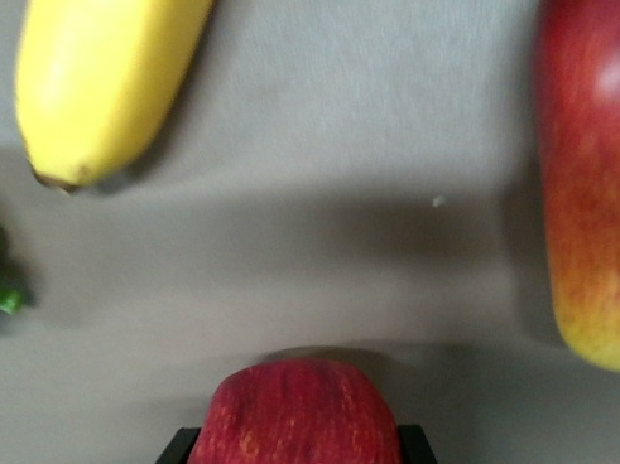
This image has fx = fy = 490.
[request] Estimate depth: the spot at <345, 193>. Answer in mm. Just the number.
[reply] 155
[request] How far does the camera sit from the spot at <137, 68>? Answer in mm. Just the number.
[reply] 127
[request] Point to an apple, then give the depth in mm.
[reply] <292, 462>, 114 mm
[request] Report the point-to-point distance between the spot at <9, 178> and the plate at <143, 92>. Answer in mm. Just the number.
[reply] Can't see any plate
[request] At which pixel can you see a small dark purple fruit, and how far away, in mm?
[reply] No small dark purple fruit in this image
